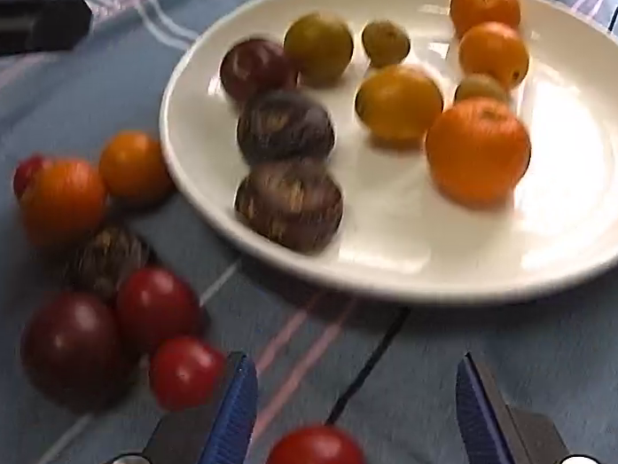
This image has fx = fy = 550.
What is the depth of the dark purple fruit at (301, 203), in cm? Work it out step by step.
Real size ≈ 4.0 cm
Edge pixels: (246, 176), (339, 223)
Size in pixels = √((339 − 246)² + (223 − 176)²) = 104 px
Distance = focal length × real size ÷ size in pixels = 550 × 4.0 ÷ 104 = 21.2 cm
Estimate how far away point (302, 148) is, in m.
0.231
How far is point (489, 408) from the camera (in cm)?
9.6
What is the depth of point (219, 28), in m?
0.287
